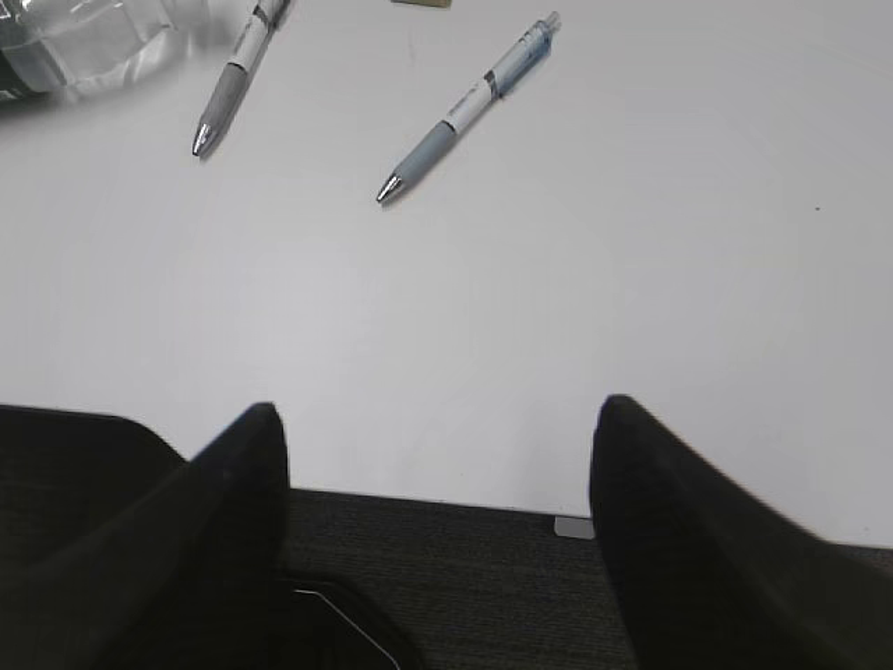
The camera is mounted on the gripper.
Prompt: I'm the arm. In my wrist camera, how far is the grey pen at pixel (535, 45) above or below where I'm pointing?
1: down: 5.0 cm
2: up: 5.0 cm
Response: 2: up: 5.0 cm

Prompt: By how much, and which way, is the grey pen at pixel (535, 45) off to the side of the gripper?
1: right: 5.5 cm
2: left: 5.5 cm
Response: 1: right: 5.5 cm

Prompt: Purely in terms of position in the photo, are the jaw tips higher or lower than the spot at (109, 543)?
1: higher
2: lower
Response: 1: higher

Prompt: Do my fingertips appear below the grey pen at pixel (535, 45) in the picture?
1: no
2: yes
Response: 2: yes

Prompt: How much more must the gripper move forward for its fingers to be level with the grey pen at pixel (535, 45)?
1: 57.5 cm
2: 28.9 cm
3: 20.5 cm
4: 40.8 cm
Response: 2: 28.9 cm

